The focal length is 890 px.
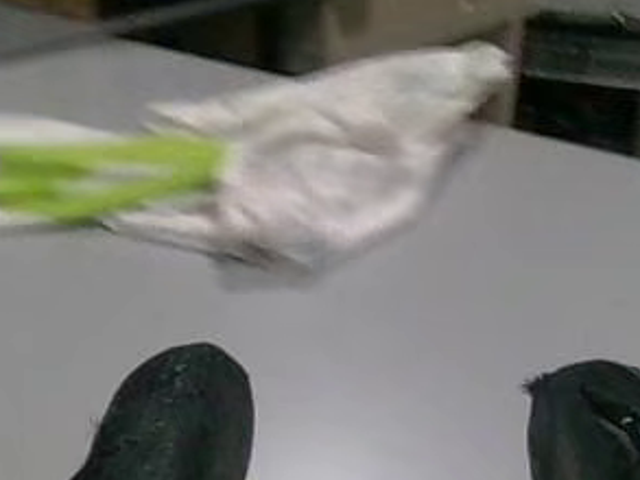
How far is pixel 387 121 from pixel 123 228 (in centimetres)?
16.9

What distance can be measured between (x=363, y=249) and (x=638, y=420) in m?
0.407

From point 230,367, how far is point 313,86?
0.607 metres

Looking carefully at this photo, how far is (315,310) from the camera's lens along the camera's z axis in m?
0.427

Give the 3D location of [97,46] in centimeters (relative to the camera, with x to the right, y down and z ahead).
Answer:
(-21.0, -18.1, 87.0)

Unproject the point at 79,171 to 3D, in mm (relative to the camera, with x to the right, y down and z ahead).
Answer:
(-143, -40, 542)

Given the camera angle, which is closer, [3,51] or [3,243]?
[3,243]

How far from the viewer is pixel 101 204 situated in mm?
512

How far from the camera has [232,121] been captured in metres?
0.624

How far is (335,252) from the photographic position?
1.552ft

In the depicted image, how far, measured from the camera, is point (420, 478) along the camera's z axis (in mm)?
314

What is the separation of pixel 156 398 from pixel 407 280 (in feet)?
1.234

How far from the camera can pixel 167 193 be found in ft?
1.707

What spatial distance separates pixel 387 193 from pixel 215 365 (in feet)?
1.441

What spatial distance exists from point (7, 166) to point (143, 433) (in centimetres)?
51.4

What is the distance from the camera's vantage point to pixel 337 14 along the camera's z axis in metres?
1.186

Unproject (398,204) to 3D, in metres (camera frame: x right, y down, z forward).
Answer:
(0.045, -0.020, 0.520)

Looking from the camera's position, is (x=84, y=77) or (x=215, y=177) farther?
(x=84, y=77)

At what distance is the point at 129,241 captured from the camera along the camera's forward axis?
1.632 ft

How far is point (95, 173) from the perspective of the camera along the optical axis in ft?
1.771
